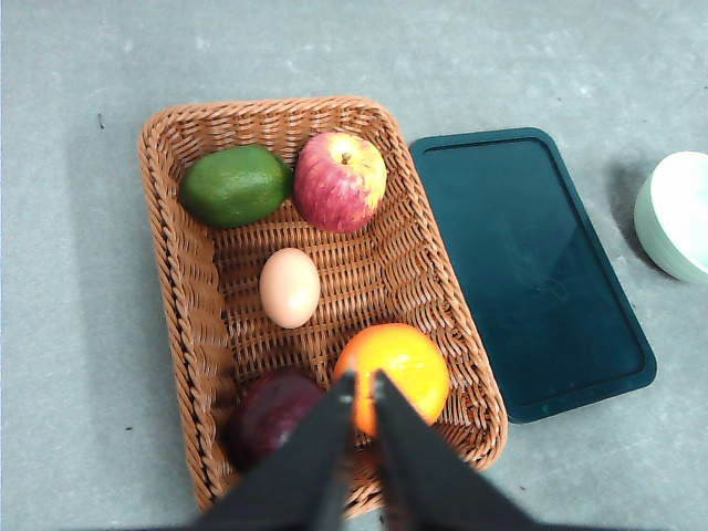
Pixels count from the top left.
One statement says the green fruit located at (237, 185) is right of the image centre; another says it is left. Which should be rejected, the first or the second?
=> the first
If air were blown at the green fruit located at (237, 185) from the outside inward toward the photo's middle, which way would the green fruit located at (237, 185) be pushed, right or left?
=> right
